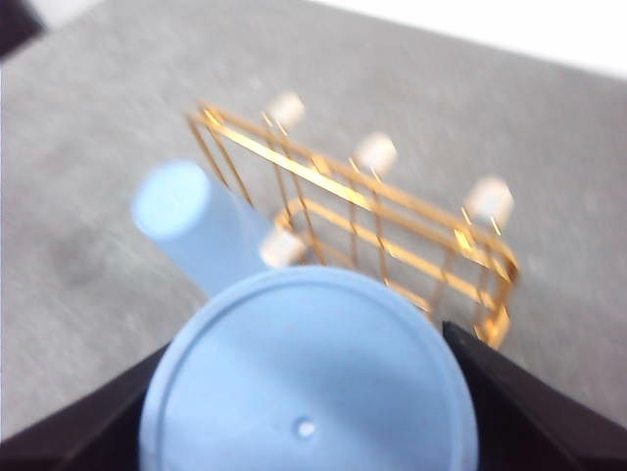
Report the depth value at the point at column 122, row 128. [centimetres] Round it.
58cm
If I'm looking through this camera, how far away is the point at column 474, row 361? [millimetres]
98mm
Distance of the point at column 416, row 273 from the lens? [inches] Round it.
16in
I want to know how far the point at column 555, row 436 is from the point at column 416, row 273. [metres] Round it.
0.33m
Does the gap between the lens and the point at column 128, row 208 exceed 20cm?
Yes
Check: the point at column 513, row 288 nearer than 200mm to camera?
No
